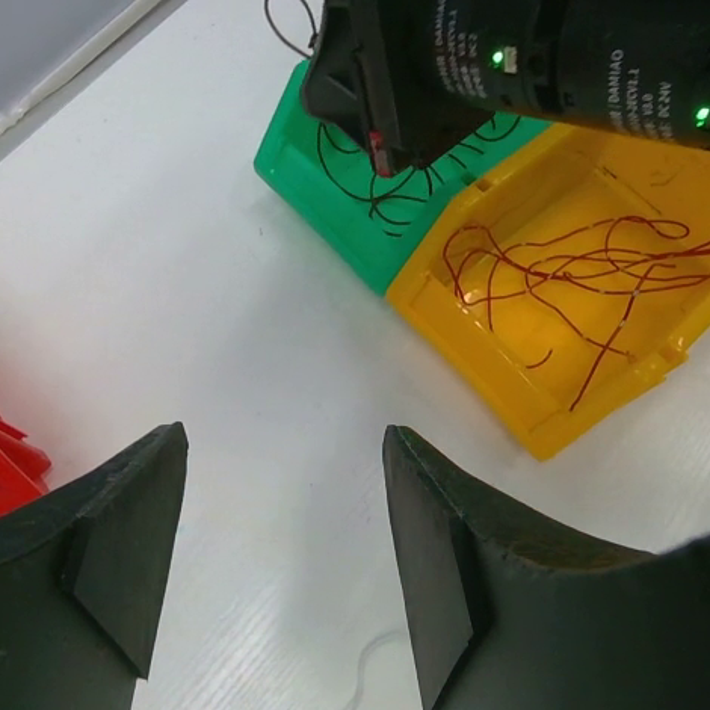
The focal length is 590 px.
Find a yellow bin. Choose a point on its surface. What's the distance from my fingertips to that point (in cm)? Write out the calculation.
Where the fingertips would meet: pixel (283, 435), depth ≈ 14.9 cm
Yellow bin: pixel (565, 283), depth ≈ 34.5 cm
Forward = object depth − fingertip depth = 34.5 − 14.9 = 19.6 cm
Right of the fingertips ≈ 15.8 cm
Down from the fingertips ≈ -6.8 cm
Total distance = √(forward² + right² + down²) = √(19.6² + 15.8² + (-6.8)²) = 26.1 cm
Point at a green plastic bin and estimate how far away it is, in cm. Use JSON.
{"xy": [378, 234], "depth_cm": 32.0}
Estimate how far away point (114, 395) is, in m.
0.349
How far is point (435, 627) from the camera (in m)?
0.095
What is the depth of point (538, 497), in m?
0.307
